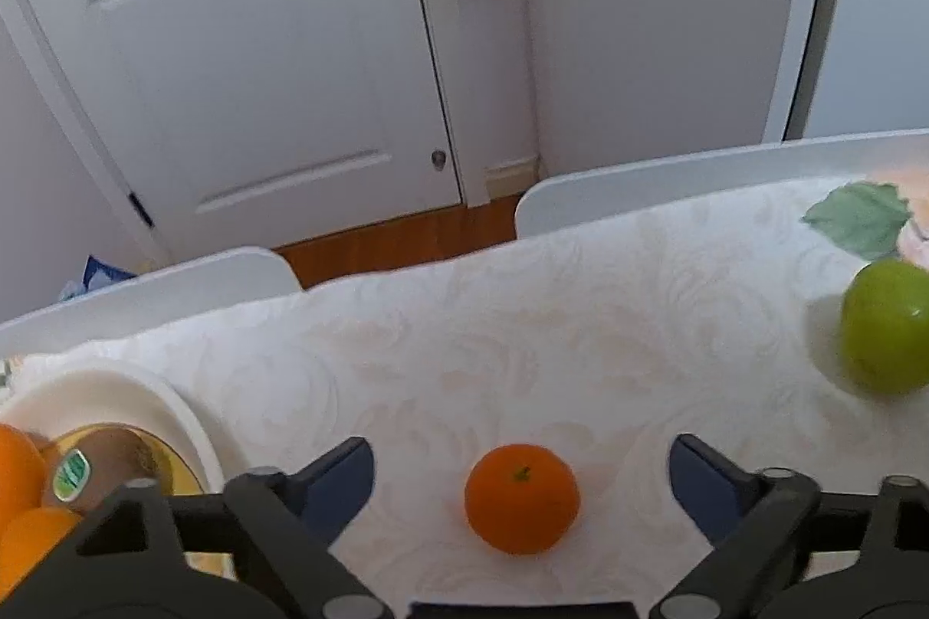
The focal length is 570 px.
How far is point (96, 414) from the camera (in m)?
0.208
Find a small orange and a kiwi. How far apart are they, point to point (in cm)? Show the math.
Small orange: at (520, 509), depth ≈ 16.8 cm
Kiwi: at (104, 467), depth ≈ 16.5 cm
Difference across the image ≈ 15.4 cm
Depth difference = 16.8 − 16.5 = 0.3 cm
Total distance = √(difference across the image² + depth difference²) = √(15.4² + 0.3²) = 15.4 cm
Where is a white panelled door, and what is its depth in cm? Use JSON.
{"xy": [223, 17], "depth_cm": 84.7}
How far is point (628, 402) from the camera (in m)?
0.214
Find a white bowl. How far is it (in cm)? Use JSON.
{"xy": [146, 407], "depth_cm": 19.9}
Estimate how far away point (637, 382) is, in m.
0.219
